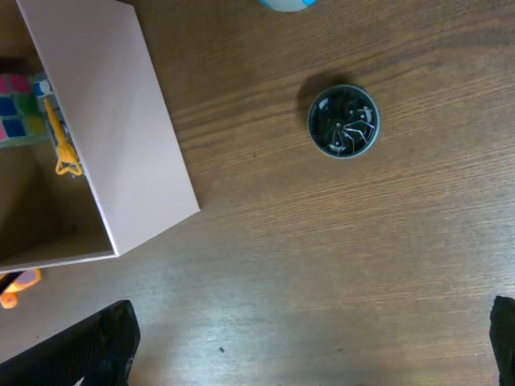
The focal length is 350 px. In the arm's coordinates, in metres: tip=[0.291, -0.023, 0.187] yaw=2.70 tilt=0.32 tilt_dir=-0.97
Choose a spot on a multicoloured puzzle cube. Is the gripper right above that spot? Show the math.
Multicoloured puzzle cube: pixel (3, 121)
Spot straight below the gripper: (373, 171)
Gap right in the picture: about -0.322 m
Gap up in the picture: about 0.035 m
Picture right, in the arm's axes = (cos(yaw), sin(yaw)) = (cos(2.70), sin(2.70)) = (-0.904, 0.427)
Picture up, in the arm's axes = (-sin(yaw), cos(yaw)) = (-0.427, -0.904)
Move = gap right * picture right + gap up * picture up = -0.322 * (-0.904, 0.427) + 0.035 * (-0.427, -0.904) = (0.276, -0.169) m
New position = tip + move = (0.291, -0.023) + (0.276, -0.169) = (0.567, -0.192) m
Distance to move = sqrt(0.276^2 + (-0.169)^2) = 0.324 m
Lined up (within 0.02 m)? 0.324 >= 0.02, so no
